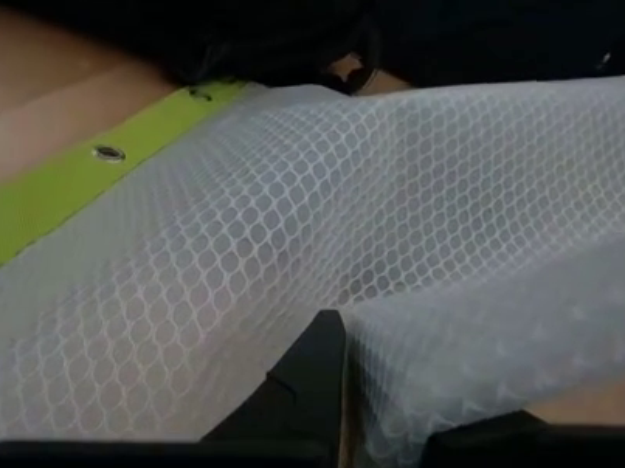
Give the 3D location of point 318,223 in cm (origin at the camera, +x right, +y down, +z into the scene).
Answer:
(0.2, -0.3, 15.9)

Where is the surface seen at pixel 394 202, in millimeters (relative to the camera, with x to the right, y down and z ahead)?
(27, -11, 171)

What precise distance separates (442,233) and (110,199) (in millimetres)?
118

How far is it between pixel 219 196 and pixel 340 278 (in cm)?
4.7

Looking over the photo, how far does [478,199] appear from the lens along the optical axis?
0.173 metres

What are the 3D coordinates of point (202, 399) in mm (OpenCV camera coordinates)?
(-28, 42, 124)

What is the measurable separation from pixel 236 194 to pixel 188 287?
3.7 cm

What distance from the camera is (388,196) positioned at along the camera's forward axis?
171mm

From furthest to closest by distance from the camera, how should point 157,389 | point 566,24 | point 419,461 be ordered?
point 566,24 > point 157,389 > point 419,461

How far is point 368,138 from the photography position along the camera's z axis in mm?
176

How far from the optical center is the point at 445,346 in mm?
76

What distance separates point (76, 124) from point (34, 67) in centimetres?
5.7

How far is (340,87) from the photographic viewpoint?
387mm

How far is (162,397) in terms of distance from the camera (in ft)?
0.391

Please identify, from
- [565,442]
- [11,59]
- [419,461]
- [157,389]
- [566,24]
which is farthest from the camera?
[566,24]

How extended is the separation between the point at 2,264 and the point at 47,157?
0.223 feet

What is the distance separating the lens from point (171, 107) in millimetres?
270

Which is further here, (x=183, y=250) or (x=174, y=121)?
(x=174, y=121)

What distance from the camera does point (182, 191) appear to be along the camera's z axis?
0.569 feet

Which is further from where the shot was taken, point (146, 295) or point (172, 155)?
point (172, 155)

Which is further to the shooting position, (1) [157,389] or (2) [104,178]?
(2) [104,178]

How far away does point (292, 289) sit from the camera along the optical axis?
15.0 centimetres

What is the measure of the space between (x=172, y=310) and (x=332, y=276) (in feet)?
0.169
